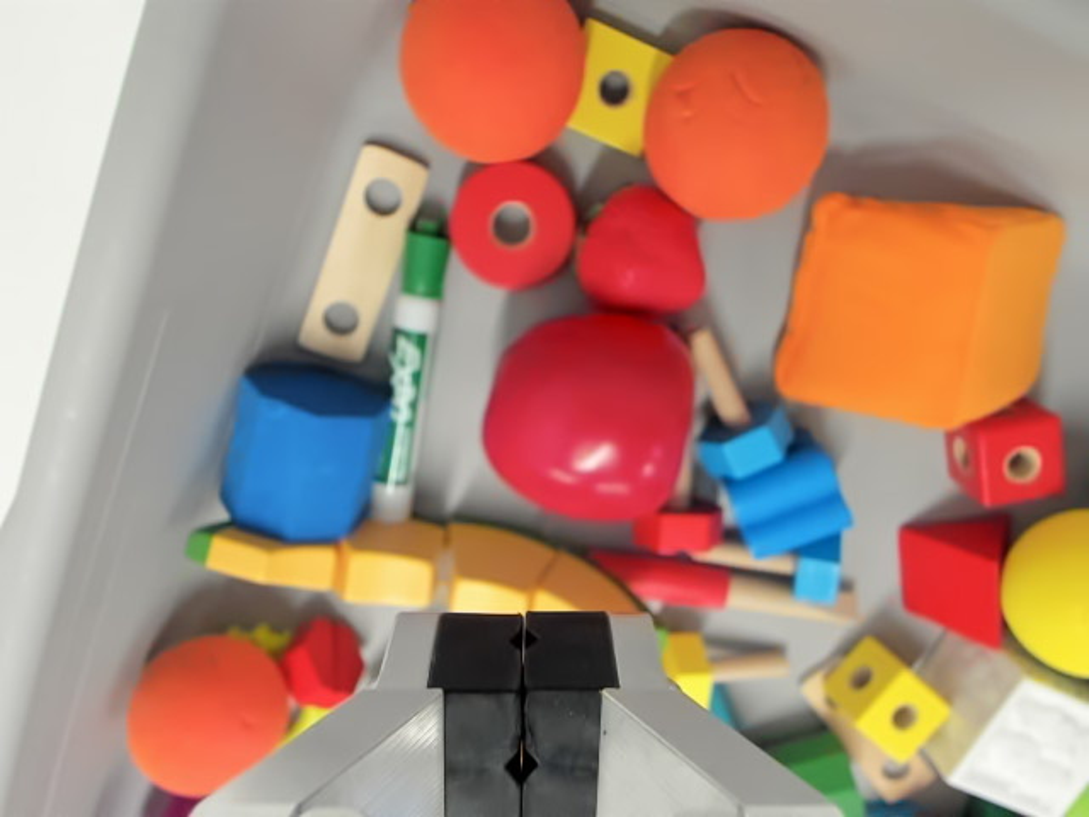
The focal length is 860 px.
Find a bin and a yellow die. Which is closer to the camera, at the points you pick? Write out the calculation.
Bin: at (250, 97), depth ~ 24.1 cm
Yellow die: at (872, 688), depth ~ 36.1 cm
Depths: 24.1 < 36.1
Answer: bin
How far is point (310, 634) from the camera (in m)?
0.360
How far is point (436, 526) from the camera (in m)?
0.366
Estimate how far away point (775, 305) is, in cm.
33.9
